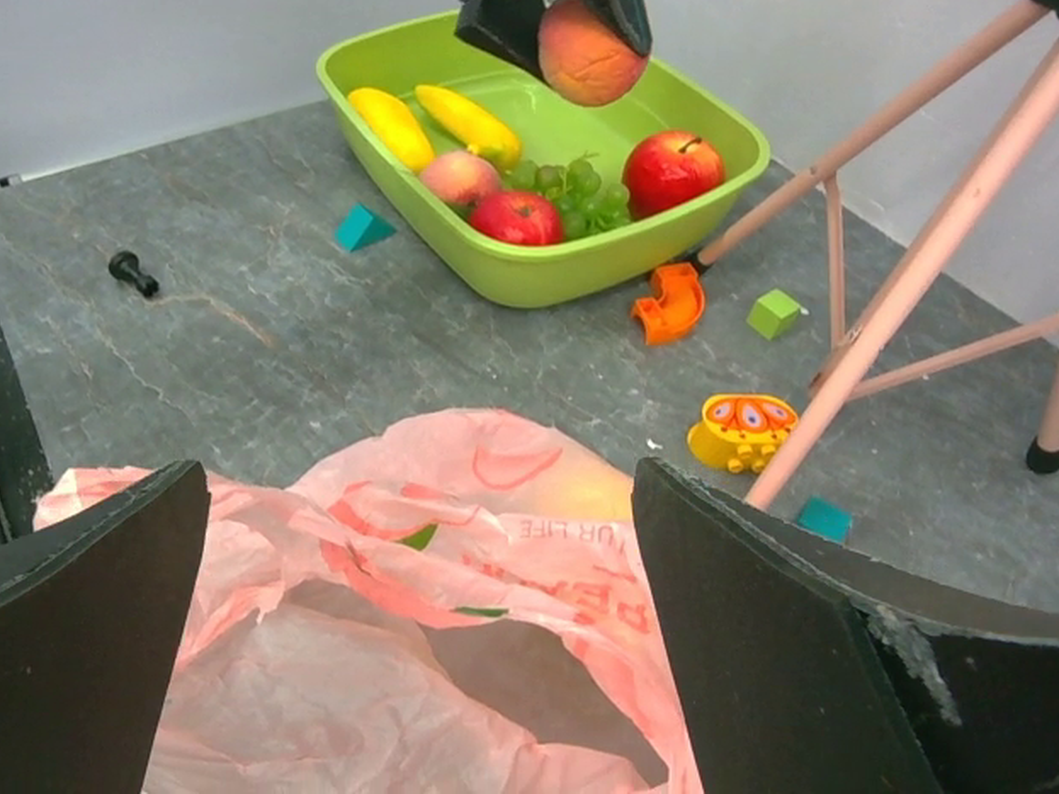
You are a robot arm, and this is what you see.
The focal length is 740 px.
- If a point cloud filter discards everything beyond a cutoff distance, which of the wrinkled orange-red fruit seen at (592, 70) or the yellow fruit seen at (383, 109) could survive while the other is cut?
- The wrinkled orange-red fruit.
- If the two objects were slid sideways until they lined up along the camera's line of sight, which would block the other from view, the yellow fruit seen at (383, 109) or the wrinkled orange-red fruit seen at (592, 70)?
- The wrinkled orange-red fruit.
